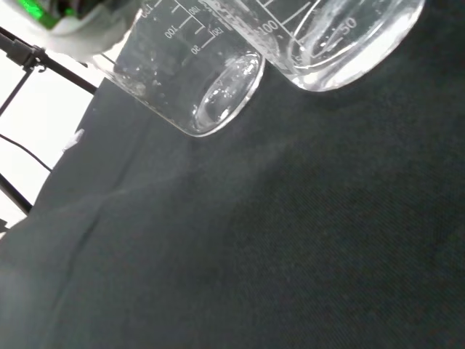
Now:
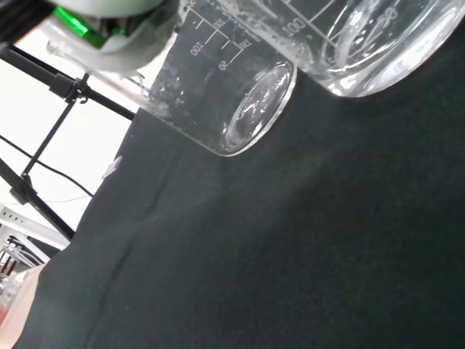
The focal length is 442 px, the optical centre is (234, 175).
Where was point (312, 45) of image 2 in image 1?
[282, 43]
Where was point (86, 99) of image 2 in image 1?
[44, 68]
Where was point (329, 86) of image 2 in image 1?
[293, 80]
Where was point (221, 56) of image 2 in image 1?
[193, 40]
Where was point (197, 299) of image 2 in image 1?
[167, 264]
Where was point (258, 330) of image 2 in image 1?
[224, 289]
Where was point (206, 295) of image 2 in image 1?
[176, 261]
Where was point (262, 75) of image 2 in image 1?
[232, 62]
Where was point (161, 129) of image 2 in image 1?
[127, 105]
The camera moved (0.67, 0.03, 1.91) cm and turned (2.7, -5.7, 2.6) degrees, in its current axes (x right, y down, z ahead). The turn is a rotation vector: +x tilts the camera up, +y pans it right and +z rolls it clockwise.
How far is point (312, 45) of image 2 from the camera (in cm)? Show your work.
Match in image 1: (282, 43)
Lens distortion: small
With the camera's turn undone = (282, 43) rotated by (-2.7, 5.7, -2.6) degrees = (321, 61)
Shift in y = 61 - 45 = 16 px
Pixels from centre = 61 - 175 = -114 px
Depth = (focal length × move down - pixels from centre × move ahead) / shift = (442 × 0.03 - (-114) × 1.91) / 16 = (13.26 - (-217.74)) / 16 = 231 / 16 = 14.4 cm
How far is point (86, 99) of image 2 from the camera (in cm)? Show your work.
Match in image 1: (44, 68)
Lens distortion: small
With the camera's turn undone = (44, 68) rotated by (-2.7, 5.7, -2.6) degrees = (92, 101)
Shift in x = 92 - 86 = 6 px, too small to triangulate
Depth by eye ≈ 74.3 cm
